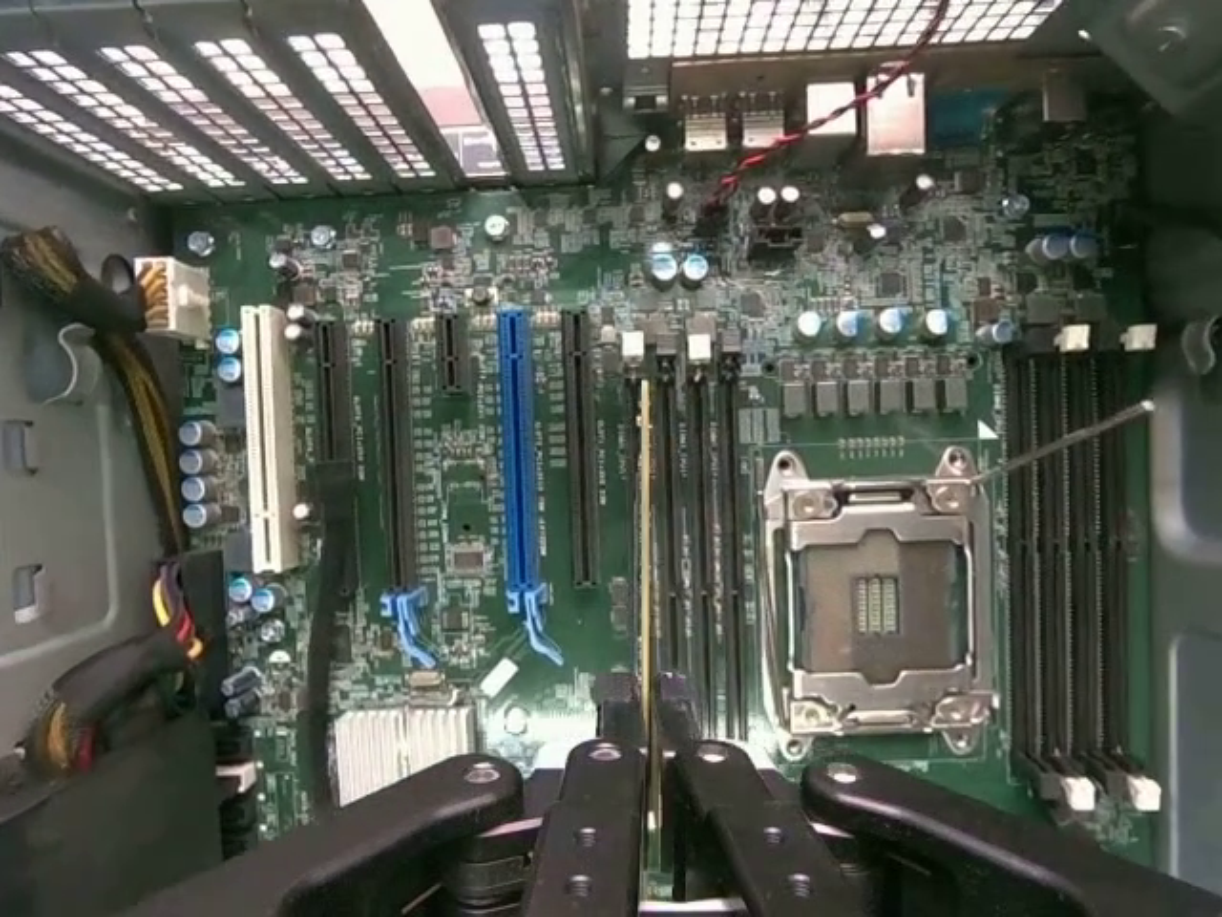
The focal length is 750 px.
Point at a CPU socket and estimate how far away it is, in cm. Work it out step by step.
Location: (875, 619)
Endpoints: (875, 480), (880, 732)
Size in pixels = √((880 − 875)² + (732 − 480)²) = 252 px
Real size ≈ 8.4 cm
Distance = focal length × real size / size in pixels = 750 × 8.4 / 252 = 25.0 cm
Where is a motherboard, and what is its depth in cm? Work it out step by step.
Location: (774, 381)
Endpoints: (184, 488), (1144, 479)
Size in pixels = √((1144 − 184)² + (488 − 479)²) = 960 px
Real size ≈ 32.1 cm
Distance = focal length × real size / size in pixels = 750 × 32.1 / 960 = 25.1 cm
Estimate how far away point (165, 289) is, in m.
0.23
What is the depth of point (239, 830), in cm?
25.4
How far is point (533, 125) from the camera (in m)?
0.21
